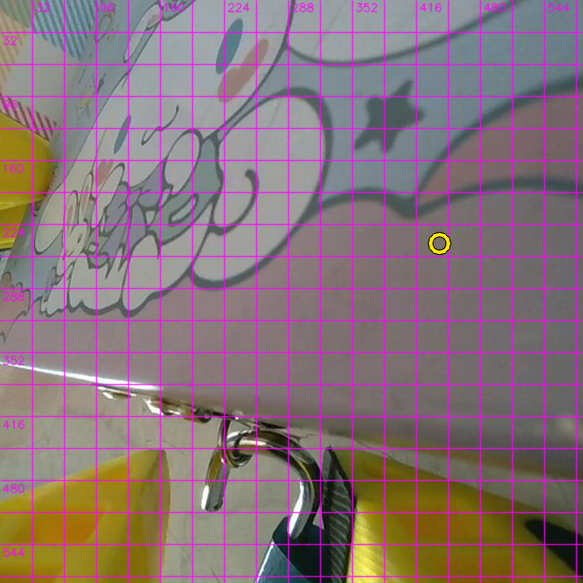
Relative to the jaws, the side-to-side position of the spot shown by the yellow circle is 1.3 cm to the right.
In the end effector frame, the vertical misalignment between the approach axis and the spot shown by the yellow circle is 6.0 cm up.
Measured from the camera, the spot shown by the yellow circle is 3.5 cm away.
